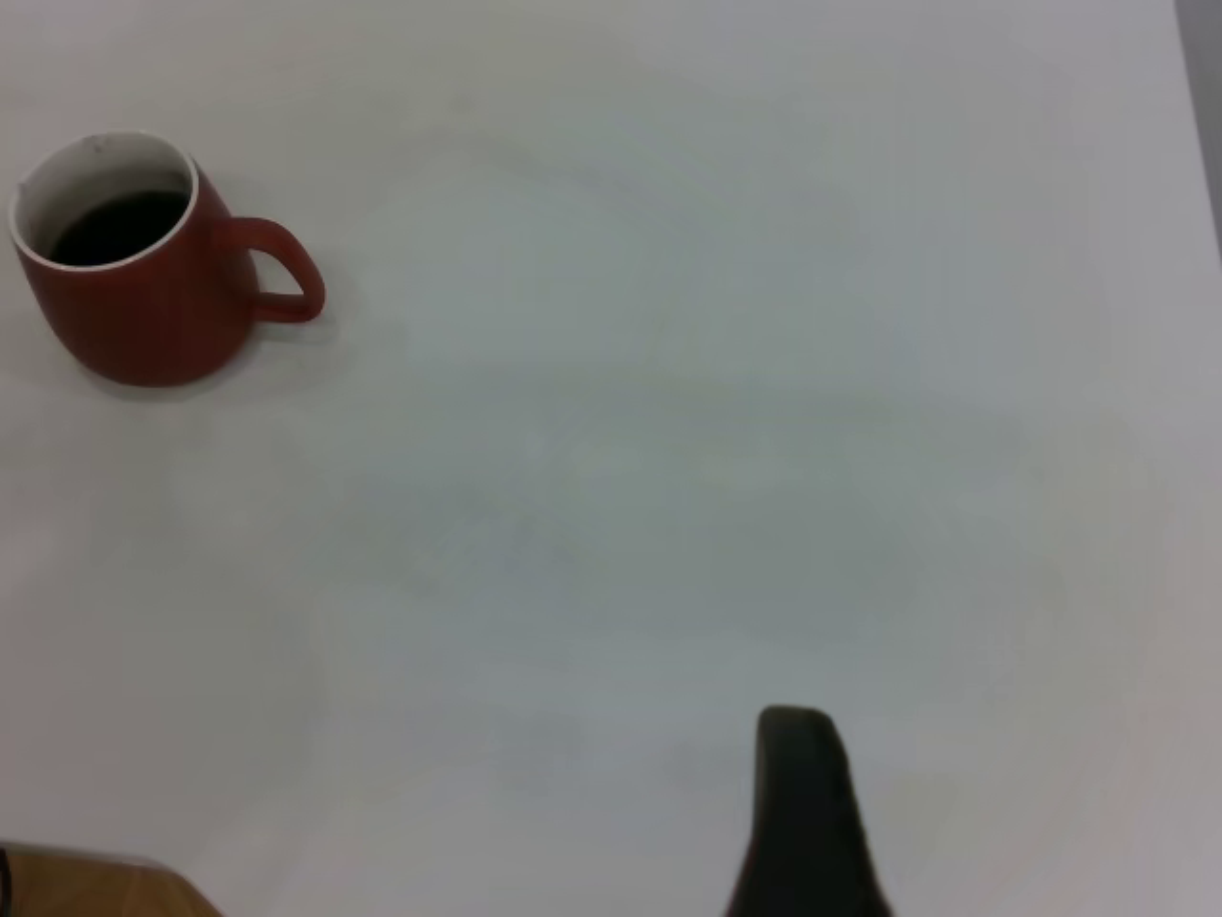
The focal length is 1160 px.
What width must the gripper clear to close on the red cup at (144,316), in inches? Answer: Just about 3.6in.
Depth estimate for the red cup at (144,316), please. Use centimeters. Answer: 51.2cm, roughly.
